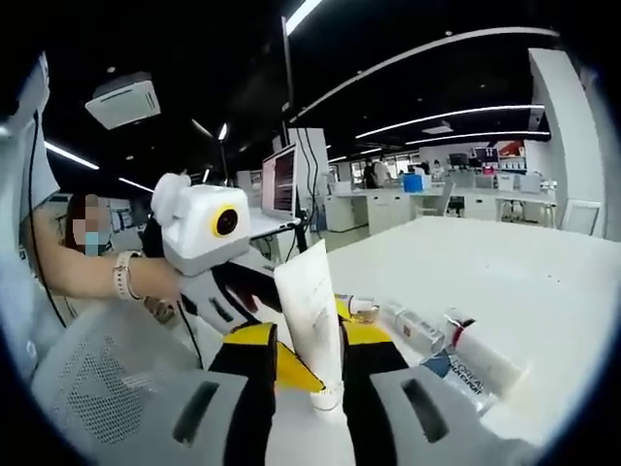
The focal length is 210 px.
Q: What distance separates point 307,385 from the camera?
A: 10.5 centimetres
Q: How far away does point 461,195 sit from the point where this was shot?
A: 186.0 centimetres
Q: Estimate depth: point 285,194.
A: 64.9 centimetres
Q: How far away does point 351,168 sit from the point where this was shot?
A: 512.0 centimetres
